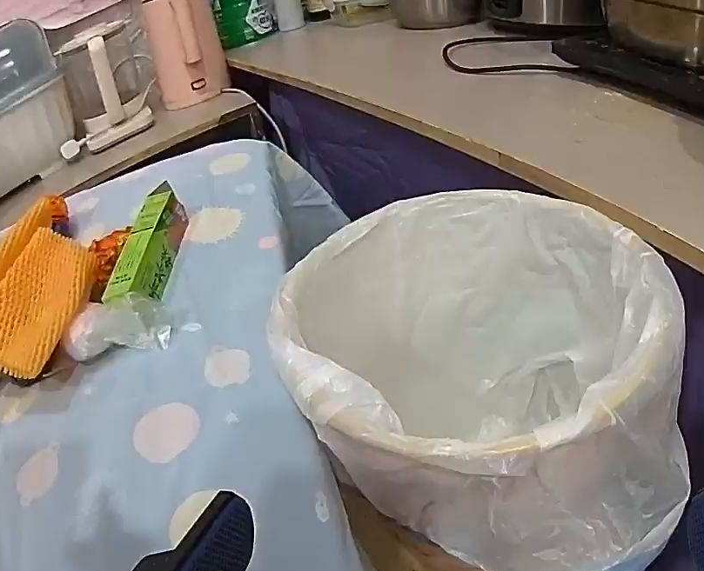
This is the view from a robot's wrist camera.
1. Checking: how far is the netting seen at (x=30, y=302) from my camera right now, in millimetres?
Close to 374 mm.
2. Which of these two is further from the camera: point (x=75, y=415), the counter seen at (x=644, y=155)?
Looks like the counter seen at (x=644, y=155).
3. Give the depth of point (x=251, y=320) relative to the camera. (Unit: millimetres)
It's 401 mm away.
4. How much distance separates the camera from point (x=283, y=343), in millimetres?
That's 313 mm.
5. What's the length of the vector from the netting seen at (x=30, y=302) to the counter seen at (x=644, y=155), in millimetres?
About 520 mm, straight-line.
6. Point (x=306, y=563) or point (x=671, y=82), which one's closer?
Point (x=306, y=563) is the nearer one.
7. So how far away from us is point (x=200, y=269) in this picture, in millimetres?
Approximately 463 mm.
8. How far is point (x=41, y=349) from me, looking through this camera, in millimetres?
I'd say 345 mm.
